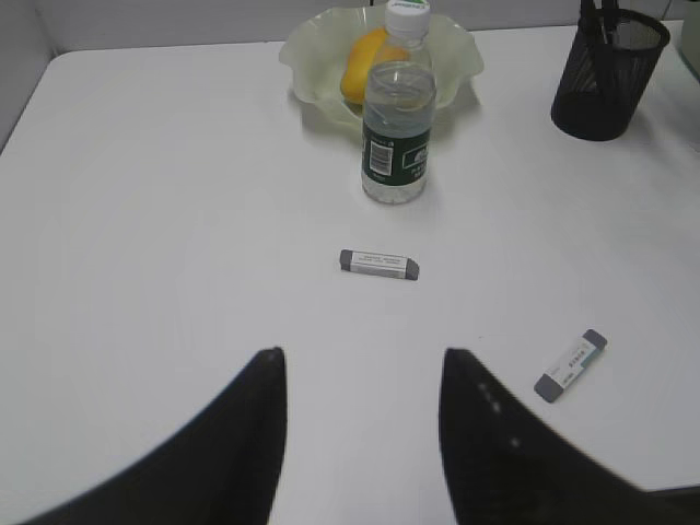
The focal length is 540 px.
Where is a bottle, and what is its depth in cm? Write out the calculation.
Location: (399, 92)
Endpoints: (365, 98), (434, 104)
Size in the image = √((434 - 365)² + (104 - 98)²) = 69 px
Actual size ≈ 5.4 cm
Distance from the camera = focal length · actual size / size in the image = 540 · 5.4 / 69 = 42.3 cm
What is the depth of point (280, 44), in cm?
67.9
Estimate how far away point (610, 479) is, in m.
0.071
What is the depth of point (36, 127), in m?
0.568
